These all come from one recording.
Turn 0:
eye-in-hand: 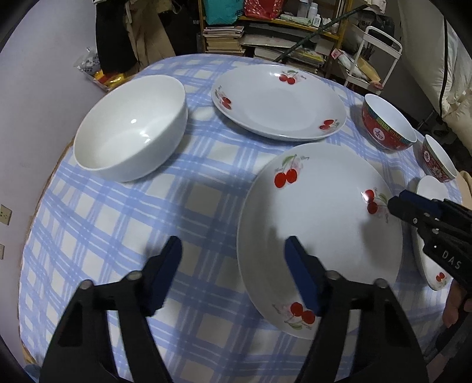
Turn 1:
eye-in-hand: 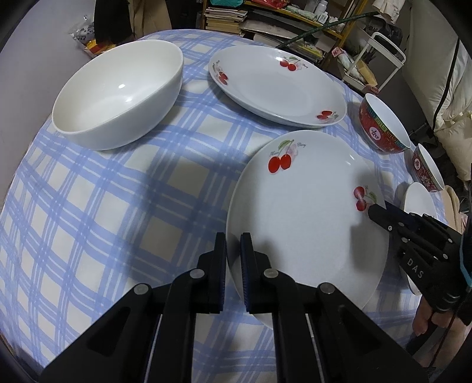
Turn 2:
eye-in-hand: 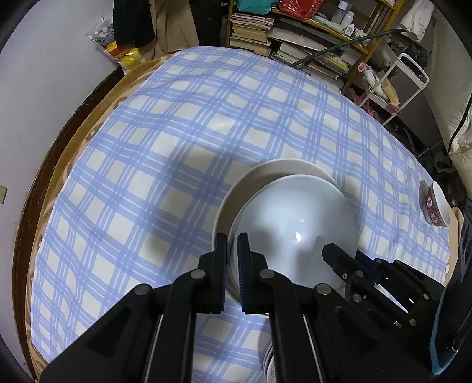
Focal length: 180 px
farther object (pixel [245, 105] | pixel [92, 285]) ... Pixel [245, 105]
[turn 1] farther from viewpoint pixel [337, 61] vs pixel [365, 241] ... Pixel [337, 61]
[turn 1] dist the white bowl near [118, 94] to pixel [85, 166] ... 9.6 cm
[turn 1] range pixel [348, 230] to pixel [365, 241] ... 2.8 cm
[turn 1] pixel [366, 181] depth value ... 16.8 cm
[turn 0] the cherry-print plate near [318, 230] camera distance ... 16.3 cm
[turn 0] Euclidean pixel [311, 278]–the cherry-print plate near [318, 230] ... 10.2 cm
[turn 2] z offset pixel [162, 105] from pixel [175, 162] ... 3.1 cm
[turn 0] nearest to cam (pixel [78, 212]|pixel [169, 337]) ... Pixel [169, 337]
